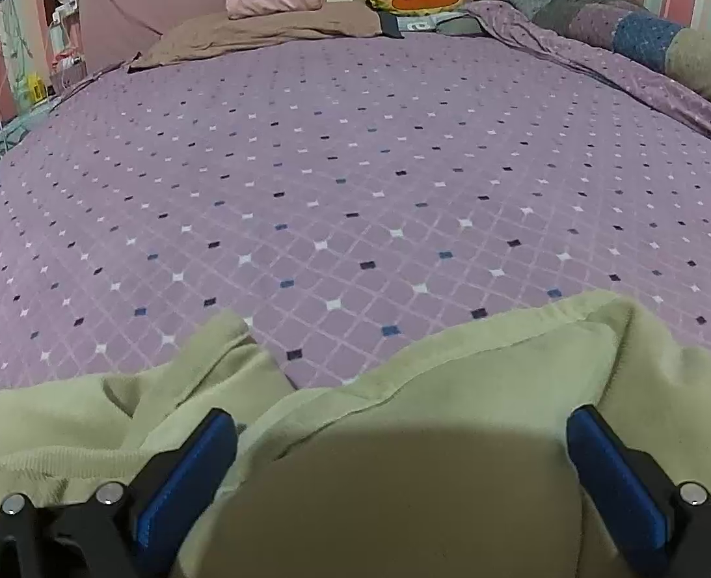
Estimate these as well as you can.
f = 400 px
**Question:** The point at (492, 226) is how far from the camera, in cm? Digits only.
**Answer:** 27.4

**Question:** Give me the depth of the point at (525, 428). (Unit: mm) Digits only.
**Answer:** 118

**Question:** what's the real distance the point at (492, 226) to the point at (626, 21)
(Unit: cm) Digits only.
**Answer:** 84.8

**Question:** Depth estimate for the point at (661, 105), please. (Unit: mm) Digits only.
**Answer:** 514

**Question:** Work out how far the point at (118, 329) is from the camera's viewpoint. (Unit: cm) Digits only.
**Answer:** 22.2

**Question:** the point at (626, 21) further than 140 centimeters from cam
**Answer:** no

